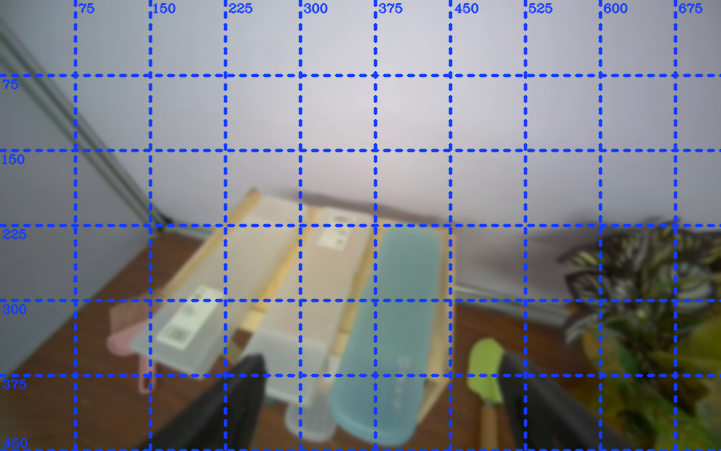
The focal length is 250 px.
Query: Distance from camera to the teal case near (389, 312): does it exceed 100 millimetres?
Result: yes
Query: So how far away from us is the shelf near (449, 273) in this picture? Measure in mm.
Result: 313 millimetres
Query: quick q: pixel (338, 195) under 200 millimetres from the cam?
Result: no
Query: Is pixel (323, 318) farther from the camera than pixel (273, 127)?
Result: no
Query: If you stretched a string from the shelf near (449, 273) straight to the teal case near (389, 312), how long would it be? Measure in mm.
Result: 93 millimetres
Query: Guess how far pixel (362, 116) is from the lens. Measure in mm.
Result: 349 millimetres
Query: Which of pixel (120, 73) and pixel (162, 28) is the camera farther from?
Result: pixel (120, 73)
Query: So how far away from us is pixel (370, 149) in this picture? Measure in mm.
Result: 378 millimetres
